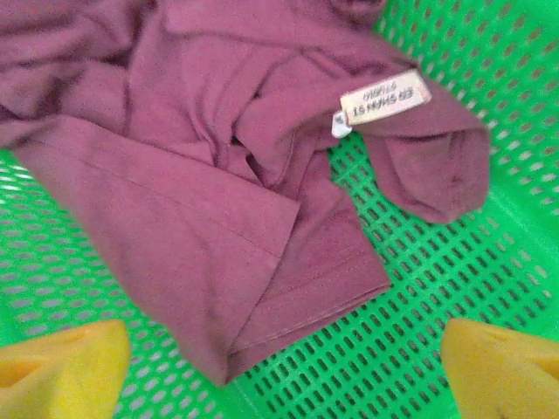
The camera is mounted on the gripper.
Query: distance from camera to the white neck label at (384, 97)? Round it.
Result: 0.16 meters
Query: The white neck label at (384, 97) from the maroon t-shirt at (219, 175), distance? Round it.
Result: 0.10 meters
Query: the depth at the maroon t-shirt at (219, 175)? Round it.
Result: 0.19 meters
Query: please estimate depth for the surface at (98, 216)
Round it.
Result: 0.20 meters
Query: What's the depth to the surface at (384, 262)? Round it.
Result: 0.20 meters
